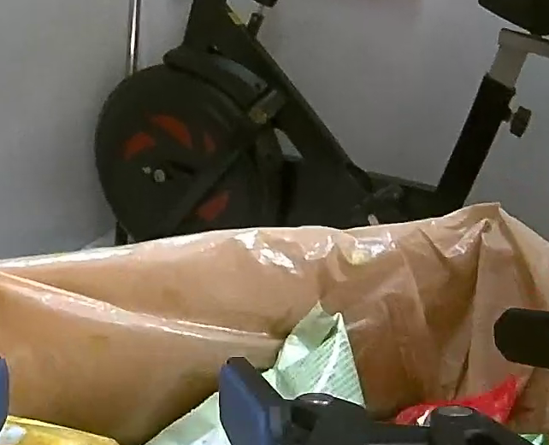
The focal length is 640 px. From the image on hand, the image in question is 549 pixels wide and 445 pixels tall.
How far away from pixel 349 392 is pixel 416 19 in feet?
3.77

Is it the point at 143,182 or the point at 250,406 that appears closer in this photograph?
the point at 250,406

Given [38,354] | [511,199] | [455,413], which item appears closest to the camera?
[455,413]

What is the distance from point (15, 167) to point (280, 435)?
4.273 feet

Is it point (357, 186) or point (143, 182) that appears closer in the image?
point (357, 186)

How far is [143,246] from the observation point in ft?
0.90

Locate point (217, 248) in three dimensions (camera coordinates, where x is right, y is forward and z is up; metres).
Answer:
(-0.025, 0.282, -0.011)

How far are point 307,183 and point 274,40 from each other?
38.9 cm

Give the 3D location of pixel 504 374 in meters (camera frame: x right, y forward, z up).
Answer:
(0.120, 0.304, -0.075)

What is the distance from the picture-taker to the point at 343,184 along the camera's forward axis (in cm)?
116.2

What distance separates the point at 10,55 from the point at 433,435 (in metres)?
1.28

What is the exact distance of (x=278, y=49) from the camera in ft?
4.74

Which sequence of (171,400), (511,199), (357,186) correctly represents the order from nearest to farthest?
(171,400)
(357,186)
(511,199)

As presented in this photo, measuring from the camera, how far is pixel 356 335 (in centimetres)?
31.2

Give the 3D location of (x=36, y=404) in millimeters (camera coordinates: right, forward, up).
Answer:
(-107, 273, -85)

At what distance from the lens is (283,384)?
0.939 feet

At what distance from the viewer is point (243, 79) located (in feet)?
3.92

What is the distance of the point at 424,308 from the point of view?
323mm

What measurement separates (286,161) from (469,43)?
45.4 cm

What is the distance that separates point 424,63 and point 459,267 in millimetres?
1063

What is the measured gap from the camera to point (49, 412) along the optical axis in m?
0.28

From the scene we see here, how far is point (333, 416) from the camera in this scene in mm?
100

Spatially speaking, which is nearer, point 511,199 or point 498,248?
point 498,248
